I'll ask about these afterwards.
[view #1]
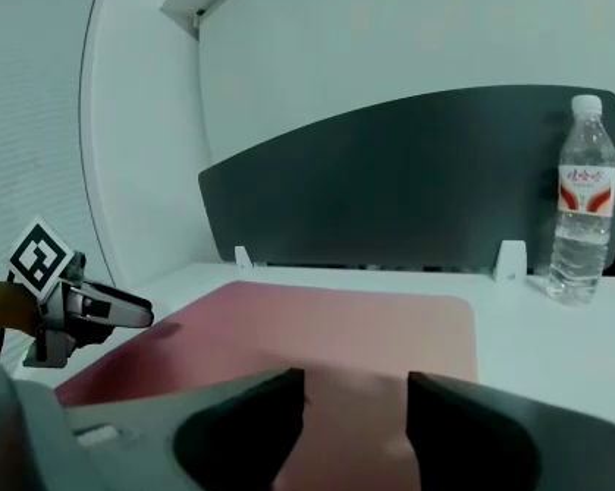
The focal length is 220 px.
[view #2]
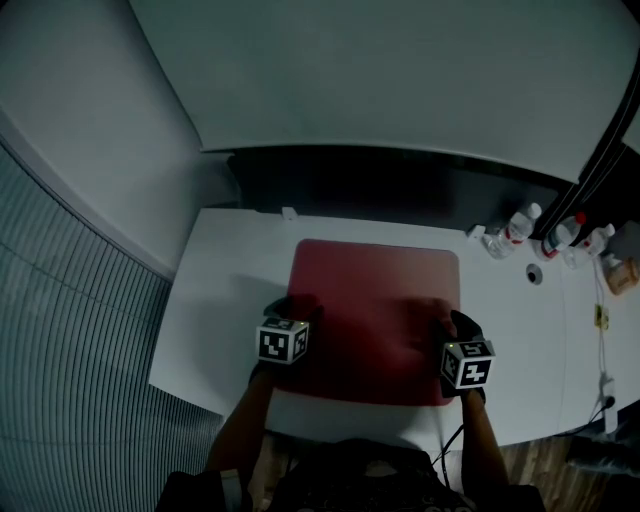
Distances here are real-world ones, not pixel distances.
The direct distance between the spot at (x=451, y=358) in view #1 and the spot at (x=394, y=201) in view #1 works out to 22 centimeters.
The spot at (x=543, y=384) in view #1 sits 9 centimeters from the camera.
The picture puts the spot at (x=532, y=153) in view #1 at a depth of 17 centimeters.
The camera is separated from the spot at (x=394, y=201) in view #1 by 30 centimeters.
